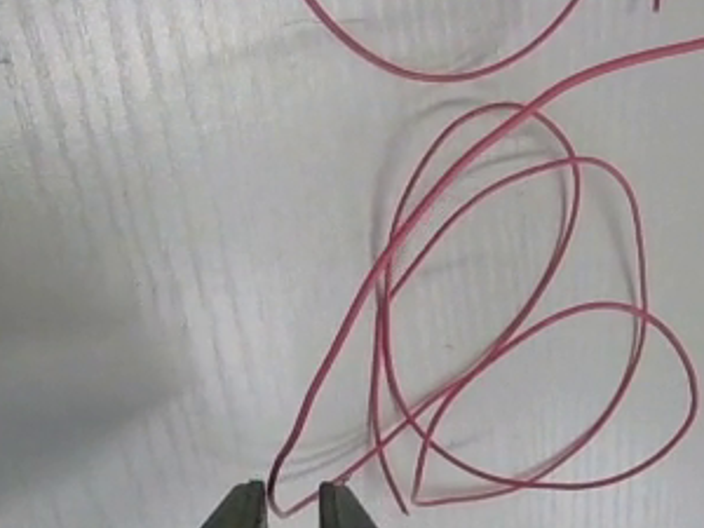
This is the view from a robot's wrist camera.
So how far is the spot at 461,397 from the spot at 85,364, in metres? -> 0.085 m
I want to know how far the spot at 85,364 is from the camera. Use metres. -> 0.158 m
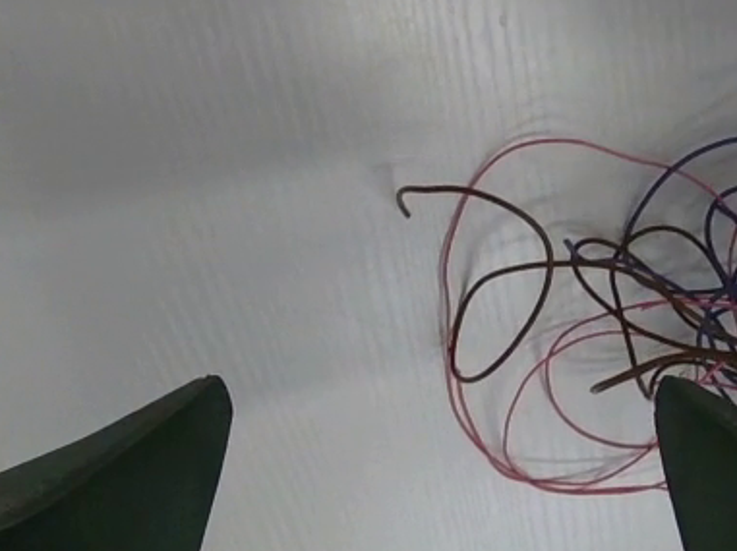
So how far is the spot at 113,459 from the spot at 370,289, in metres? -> 0.148 m
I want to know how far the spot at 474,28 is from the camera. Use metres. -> 0.219 m
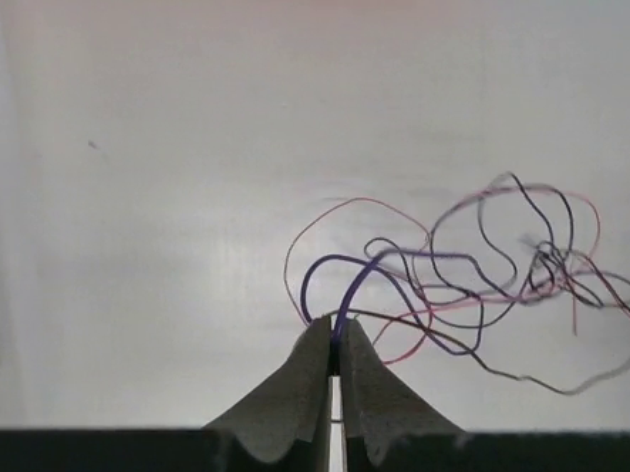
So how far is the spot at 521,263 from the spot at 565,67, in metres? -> 0.179 m
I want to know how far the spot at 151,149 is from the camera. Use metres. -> 0.391 m
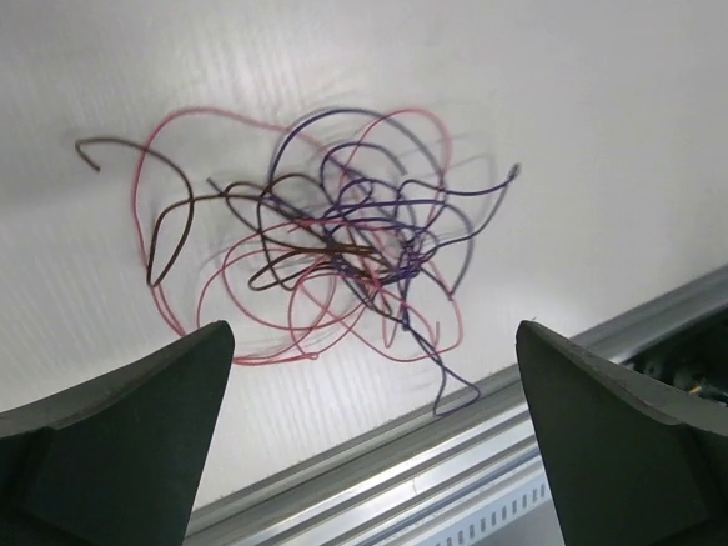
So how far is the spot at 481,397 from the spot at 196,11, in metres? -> 0.302 m
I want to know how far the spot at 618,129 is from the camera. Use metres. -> 0.320 m
